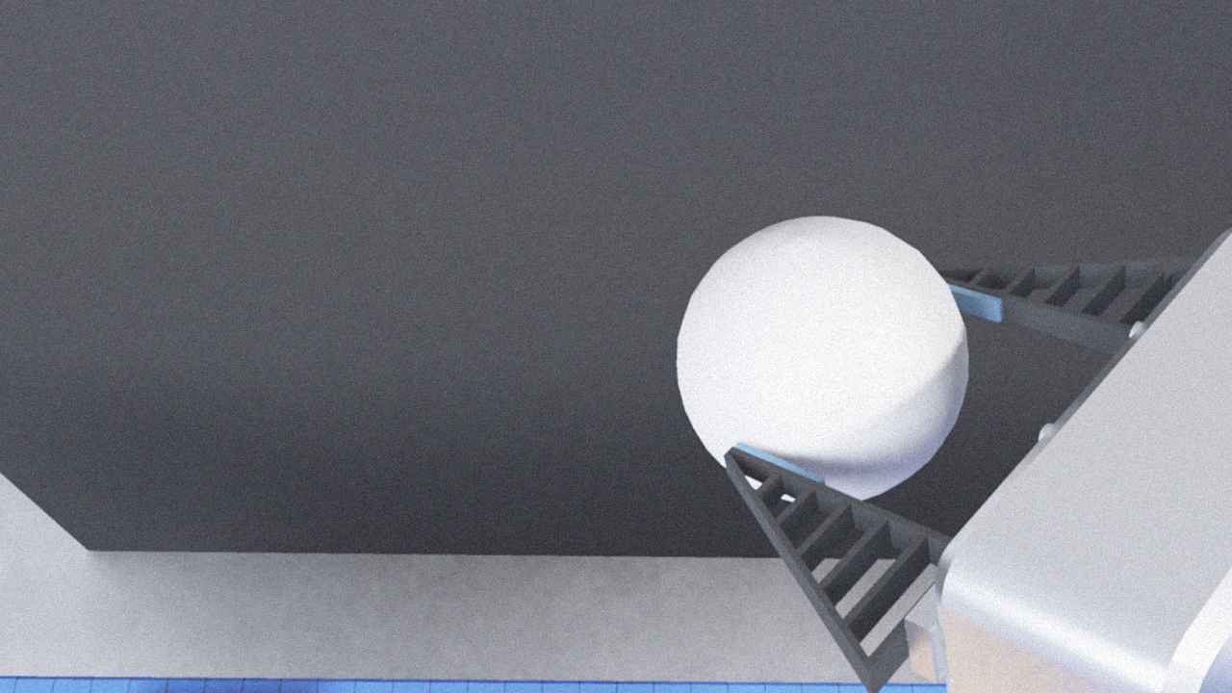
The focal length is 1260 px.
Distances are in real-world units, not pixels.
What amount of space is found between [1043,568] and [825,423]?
0.072 metres

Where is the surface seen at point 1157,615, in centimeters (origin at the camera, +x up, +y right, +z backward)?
(-4.0, 8.0, -18.5)

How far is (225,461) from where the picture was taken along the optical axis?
3.271 feet

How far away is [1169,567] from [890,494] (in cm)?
88.4

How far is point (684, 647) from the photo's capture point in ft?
3.861

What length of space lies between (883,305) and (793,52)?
0.321m

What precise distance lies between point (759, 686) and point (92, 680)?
296 millimetres

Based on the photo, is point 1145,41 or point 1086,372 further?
point 1086,372

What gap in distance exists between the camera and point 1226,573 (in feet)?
0.618

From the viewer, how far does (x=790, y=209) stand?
67.1cm

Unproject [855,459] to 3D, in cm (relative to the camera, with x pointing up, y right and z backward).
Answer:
(-2.4, 5.1, -26.7)

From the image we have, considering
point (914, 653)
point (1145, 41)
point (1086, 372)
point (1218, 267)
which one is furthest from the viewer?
point (1086, 372)

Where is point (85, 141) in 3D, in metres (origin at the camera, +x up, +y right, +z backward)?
(0.101, -0.262, -0.619)

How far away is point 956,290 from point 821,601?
3.91 inches

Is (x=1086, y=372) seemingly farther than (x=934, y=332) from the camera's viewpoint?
Yes

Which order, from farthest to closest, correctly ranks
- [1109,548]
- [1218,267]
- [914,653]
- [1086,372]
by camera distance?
[1086,372] > [1218,267] > [914,653] > [1109,548]

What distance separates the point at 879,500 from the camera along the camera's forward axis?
1072 millimetres

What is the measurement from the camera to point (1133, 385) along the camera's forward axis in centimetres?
22.5

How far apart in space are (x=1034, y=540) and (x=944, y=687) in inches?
15.39

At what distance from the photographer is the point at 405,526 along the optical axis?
1.136 m

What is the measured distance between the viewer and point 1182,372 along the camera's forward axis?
0.225m

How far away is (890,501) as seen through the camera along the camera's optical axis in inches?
42.35
